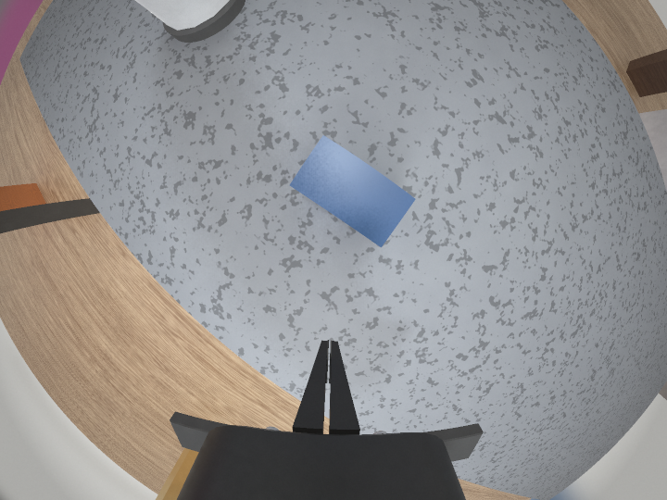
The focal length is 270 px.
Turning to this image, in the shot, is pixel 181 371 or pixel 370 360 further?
pixel 181 371

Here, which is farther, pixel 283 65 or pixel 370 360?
pixel 370 360

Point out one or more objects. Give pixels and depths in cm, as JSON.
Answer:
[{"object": "block", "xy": [352, 191], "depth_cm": 16.0}]

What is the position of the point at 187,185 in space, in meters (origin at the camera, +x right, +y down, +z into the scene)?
(-0.134, -0.059, 0.214)

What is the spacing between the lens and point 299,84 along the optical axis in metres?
0.191

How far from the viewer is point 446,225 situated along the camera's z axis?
0.211 meters

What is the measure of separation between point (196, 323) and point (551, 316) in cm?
141.6

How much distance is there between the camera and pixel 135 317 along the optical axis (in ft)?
4.094

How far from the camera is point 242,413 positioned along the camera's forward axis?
1.351 metres

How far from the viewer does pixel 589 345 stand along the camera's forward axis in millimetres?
233

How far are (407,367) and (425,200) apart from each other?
163 millimetres

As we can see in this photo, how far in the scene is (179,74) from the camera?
7.46 inches

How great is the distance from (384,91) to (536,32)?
0.691ft

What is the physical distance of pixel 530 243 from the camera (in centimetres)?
21.0

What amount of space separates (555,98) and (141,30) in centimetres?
46.5

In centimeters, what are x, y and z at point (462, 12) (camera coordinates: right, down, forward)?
(12.6, -23.2, 16.3)

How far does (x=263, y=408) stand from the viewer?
132.8 cm

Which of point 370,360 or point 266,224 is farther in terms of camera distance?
point 370,360
